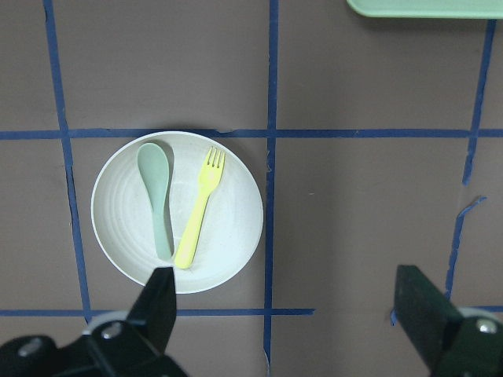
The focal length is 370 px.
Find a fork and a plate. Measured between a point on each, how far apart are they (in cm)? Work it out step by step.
Fork: at (210, 174), depth: about 43.2 cm
Plate: at (121, 216), depth: about 45.5 cm
Offset in the image plane: about 12.4 cm
Depth offset = 45.5 - 43.2 = 2.3 cm
Distance = sqrt(offset in the image plane^2 + depth offset^2) = sqrt(12.4^2 + 2.3^2) = 12.6 cm
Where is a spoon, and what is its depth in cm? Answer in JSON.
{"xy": [151, 157], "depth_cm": 42.9}
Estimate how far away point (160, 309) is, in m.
0.123
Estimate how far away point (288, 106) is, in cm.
42.2
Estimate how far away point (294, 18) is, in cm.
39.7
